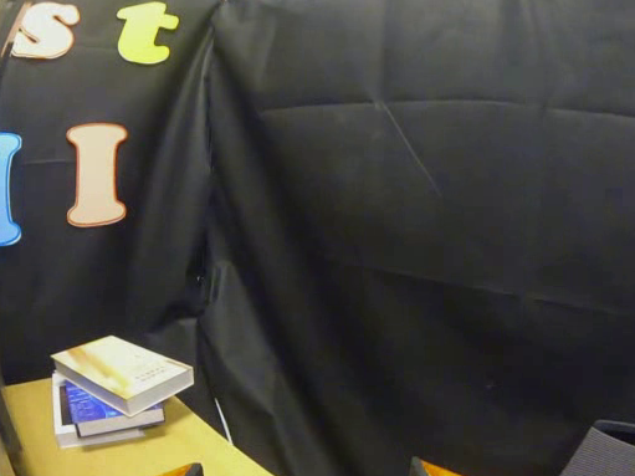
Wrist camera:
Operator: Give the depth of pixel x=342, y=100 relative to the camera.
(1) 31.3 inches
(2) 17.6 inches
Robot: (1) 31.3 inches
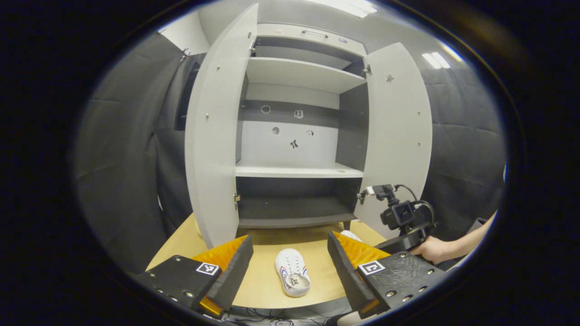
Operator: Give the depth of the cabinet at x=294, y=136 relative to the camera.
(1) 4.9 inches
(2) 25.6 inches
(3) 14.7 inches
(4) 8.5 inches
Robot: (2) 25.6 inches
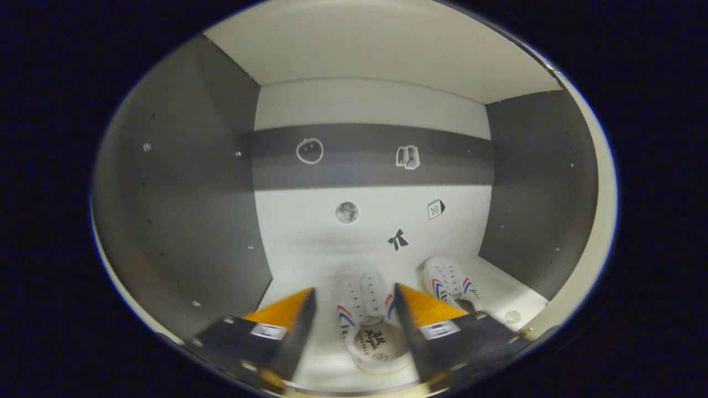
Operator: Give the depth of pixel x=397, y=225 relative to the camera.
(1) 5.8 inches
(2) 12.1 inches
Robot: (2) 12.1 inches
